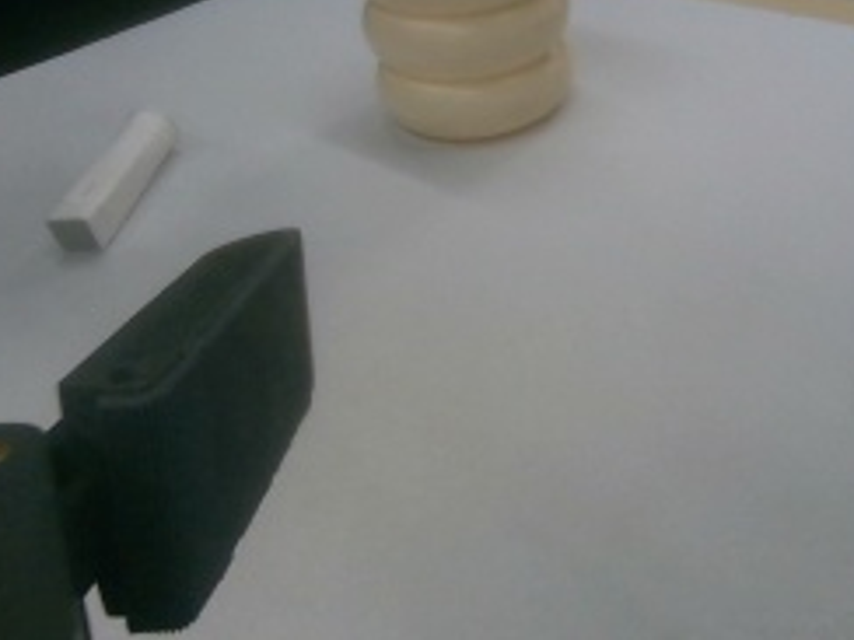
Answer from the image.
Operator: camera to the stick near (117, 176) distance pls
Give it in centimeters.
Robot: The depth is 34.6 centimeters.
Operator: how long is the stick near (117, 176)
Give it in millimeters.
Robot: It's 82 millimeters long.
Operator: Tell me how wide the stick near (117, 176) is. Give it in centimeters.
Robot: 2.4 centimeters wide.
